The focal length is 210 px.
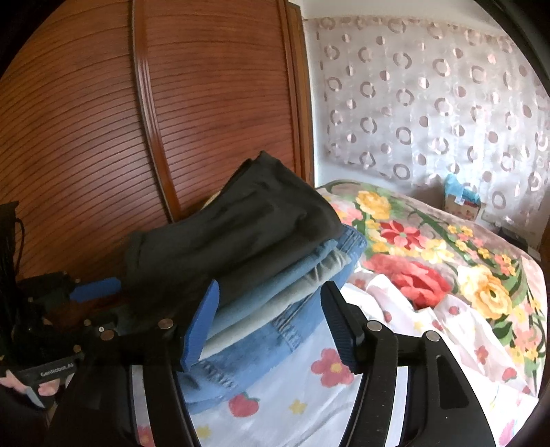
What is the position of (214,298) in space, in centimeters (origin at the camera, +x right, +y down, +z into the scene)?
(-3.1, 3.9, 11.1)

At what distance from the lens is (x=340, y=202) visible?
99.1 cm

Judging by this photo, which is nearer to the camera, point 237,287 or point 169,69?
point 237,287

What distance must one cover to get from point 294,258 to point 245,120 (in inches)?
29.38

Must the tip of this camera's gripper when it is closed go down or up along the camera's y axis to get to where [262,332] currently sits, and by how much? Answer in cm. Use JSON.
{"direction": "down", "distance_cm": 5.4}

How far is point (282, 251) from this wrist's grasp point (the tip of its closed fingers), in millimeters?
69

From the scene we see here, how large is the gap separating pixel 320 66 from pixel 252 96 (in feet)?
4.225

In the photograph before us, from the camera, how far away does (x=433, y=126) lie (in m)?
1.098

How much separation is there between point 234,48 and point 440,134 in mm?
1509

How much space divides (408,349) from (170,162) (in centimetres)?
72.0

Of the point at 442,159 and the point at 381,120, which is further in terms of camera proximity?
the point at 381,120

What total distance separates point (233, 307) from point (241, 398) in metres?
0.127

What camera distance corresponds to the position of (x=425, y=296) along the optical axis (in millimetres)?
507

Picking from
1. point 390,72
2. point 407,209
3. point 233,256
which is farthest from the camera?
point 390,72

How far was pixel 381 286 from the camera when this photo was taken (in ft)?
1.562

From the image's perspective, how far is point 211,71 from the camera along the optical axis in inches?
22.91

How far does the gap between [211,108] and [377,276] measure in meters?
0.752

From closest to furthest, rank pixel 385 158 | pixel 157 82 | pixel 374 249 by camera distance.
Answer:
1. pixel 157 82
2. pixel 374 249
3. pixel 385 158

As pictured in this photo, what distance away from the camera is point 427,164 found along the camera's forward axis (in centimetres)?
129.2

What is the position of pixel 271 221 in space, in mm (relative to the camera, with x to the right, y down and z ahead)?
(2, -7, 219)

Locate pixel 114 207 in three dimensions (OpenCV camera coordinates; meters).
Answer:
(-0.497, -0.066, 0.549)

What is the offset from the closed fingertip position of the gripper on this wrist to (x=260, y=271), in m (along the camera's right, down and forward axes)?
(-0.009, 0.001, 0.053)

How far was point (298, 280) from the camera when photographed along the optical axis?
0.598 ft

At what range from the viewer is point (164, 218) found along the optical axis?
0.702 m

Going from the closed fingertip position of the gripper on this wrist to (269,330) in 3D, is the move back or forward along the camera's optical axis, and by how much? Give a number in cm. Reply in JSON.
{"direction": "forward", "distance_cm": 4.1}

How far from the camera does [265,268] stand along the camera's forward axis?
0.603ft
